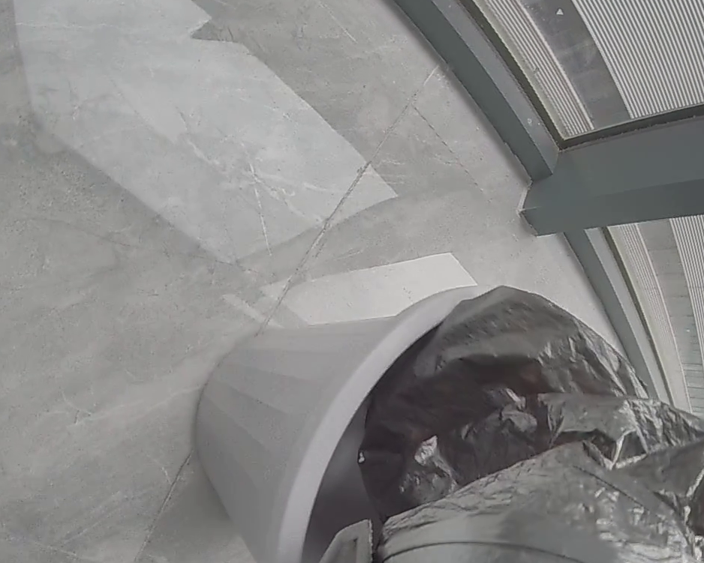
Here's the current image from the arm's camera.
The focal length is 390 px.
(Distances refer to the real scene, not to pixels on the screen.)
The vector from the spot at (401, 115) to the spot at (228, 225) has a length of 27 cm.
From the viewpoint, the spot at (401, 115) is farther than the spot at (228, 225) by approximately 13 cm.
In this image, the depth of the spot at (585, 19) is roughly 46 cm.
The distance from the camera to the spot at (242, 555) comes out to 32 cm.
